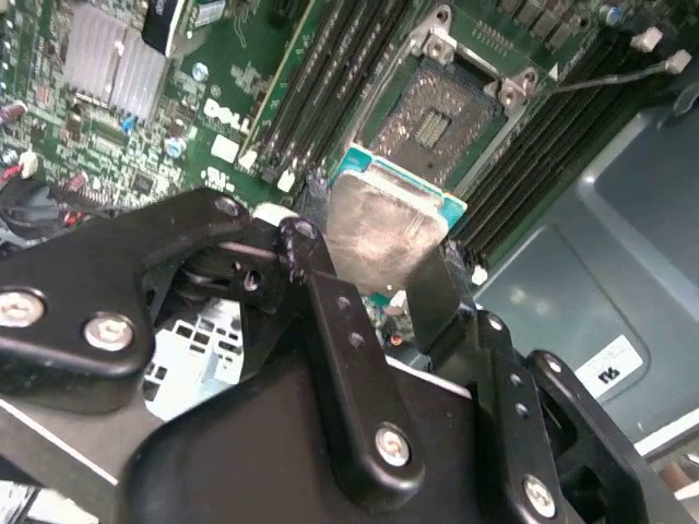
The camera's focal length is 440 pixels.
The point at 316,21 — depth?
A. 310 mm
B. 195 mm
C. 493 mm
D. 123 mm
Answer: B
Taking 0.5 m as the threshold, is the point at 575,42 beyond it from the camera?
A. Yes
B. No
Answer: B
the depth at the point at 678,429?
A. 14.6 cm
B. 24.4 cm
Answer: A
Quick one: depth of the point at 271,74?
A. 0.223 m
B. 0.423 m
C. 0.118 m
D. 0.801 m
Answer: A
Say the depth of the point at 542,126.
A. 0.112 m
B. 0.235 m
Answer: B
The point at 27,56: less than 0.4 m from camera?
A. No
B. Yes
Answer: B
